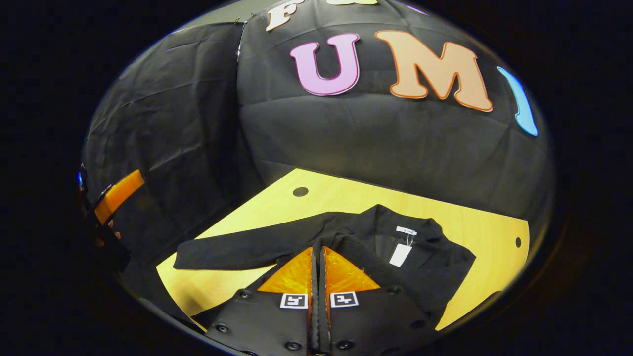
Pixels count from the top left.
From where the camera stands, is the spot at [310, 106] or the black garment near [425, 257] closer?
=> black garment near [425, 257]
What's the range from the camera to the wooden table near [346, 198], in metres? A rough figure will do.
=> 0.50
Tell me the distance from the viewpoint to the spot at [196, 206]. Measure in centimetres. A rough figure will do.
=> 82
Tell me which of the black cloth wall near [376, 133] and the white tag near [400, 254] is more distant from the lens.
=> black cloth wall
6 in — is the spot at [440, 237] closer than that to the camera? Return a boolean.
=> false
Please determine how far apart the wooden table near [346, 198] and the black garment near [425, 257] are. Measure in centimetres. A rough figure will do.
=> 31
